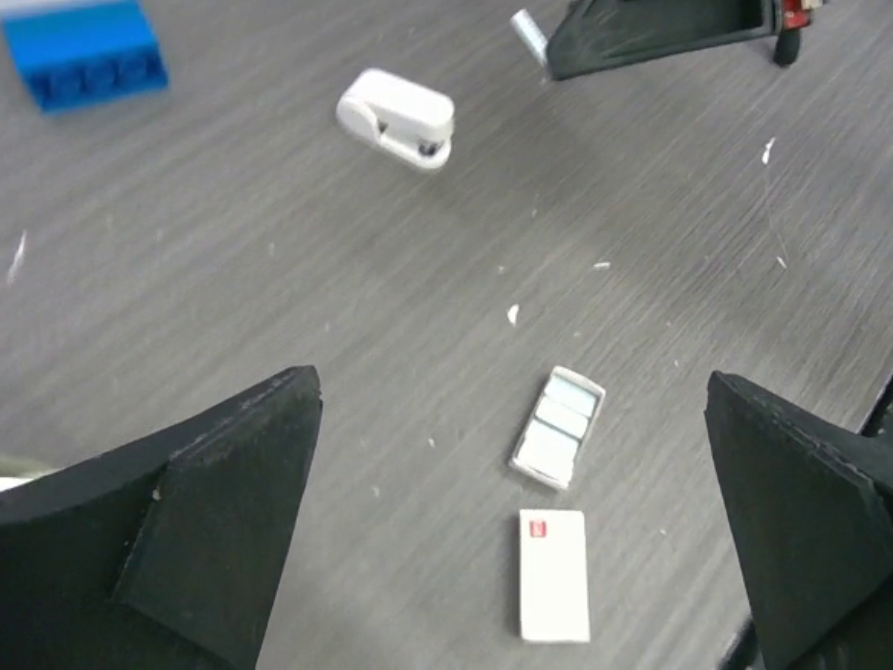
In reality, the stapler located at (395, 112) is 0.043 m wide.
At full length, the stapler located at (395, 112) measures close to 0.065 m.
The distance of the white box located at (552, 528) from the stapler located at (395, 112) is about 0.230 m.
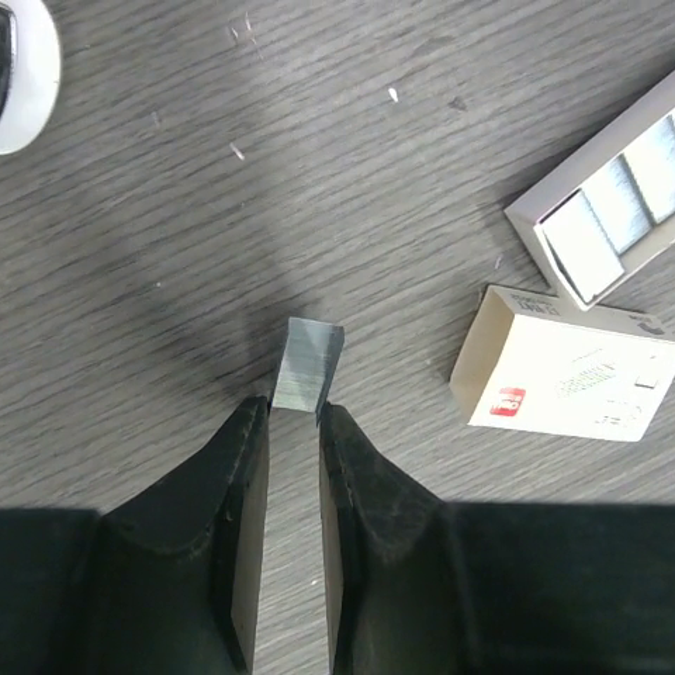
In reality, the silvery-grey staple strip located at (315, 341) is 0.012 m wide.
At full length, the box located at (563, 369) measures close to 0.057 m.
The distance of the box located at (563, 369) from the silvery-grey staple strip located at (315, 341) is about 0.064 m.
